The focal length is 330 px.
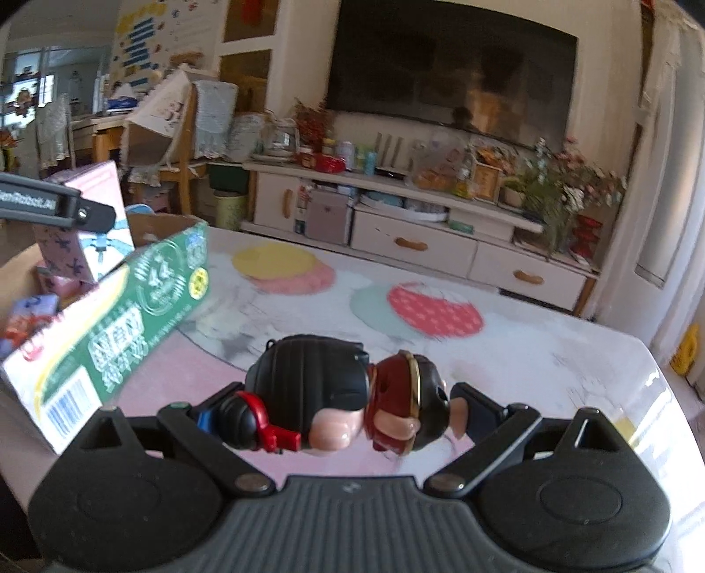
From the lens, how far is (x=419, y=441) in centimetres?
10.5

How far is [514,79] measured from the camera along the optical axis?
109.0cm

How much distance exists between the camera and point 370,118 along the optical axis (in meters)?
1.427

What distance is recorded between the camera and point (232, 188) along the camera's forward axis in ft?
5.248

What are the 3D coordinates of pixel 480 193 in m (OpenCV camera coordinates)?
(0.563, -0.509, 1.298)

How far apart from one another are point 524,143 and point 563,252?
21.12 inches

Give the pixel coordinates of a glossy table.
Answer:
(528, 352)

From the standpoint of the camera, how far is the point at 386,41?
1175 mm

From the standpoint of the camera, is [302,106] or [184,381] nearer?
[184,381]

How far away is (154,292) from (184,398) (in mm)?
110

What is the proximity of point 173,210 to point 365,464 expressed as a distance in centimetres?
215.7

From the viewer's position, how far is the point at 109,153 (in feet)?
3.989

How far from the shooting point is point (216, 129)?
4.696 ft

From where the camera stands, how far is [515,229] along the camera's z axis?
4.179 ft

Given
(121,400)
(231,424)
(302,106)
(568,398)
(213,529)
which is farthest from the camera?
(302,106)

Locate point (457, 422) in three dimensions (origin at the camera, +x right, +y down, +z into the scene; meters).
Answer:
(0.037, 0.040, 0.107)

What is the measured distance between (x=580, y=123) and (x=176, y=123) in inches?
77.06

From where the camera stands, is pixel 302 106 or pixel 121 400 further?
pixel 302 106
